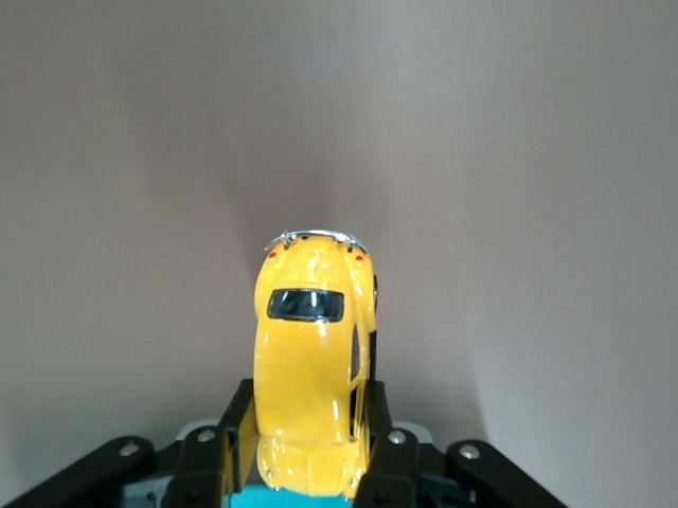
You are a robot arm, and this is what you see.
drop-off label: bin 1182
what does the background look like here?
it's a plain, smooth greyish surface with some soft shadows.

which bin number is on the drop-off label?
the label says bin 1182.

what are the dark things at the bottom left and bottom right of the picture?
the black gripper's jaws

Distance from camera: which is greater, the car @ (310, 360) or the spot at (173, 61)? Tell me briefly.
The spot at (173, 61), I'd say.

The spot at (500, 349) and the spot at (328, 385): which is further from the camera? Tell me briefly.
The spot at (500, 349), I'd say.

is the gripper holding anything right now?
yes, it's got a yellow toy car between its jaws.

